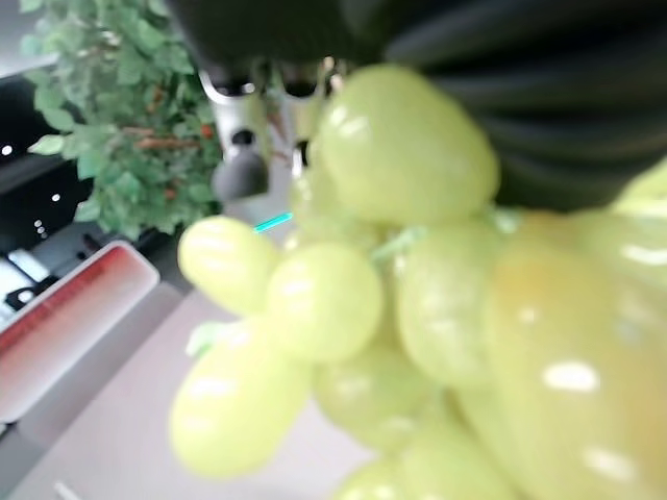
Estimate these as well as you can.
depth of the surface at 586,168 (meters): 0.063
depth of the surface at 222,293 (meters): 0.106
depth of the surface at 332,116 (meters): 0.073
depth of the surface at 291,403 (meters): 0.088
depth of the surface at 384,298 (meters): 0.086
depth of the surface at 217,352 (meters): 0.089
